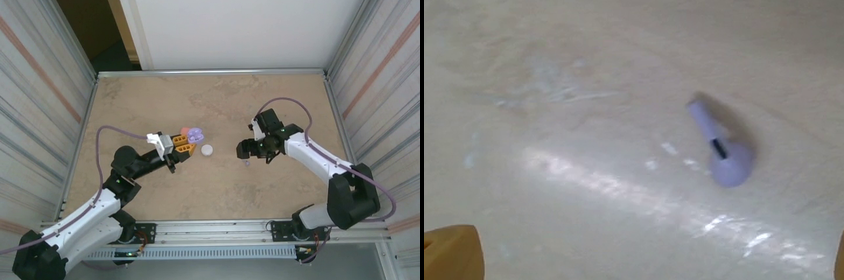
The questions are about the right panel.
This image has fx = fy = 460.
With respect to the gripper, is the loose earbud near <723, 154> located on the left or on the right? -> The answer is right.
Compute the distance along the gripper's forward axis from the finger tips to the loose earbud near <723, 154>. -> Roughly 5.8 centimeters.
